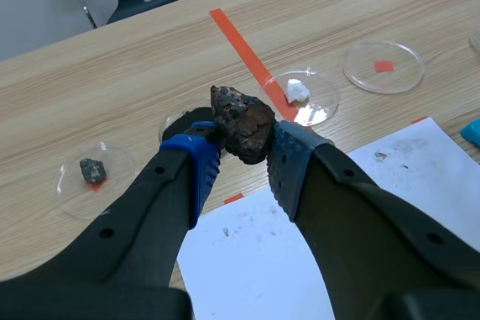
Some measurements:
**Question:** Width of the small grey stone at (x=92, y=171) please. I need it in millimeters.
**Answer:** 24 mm

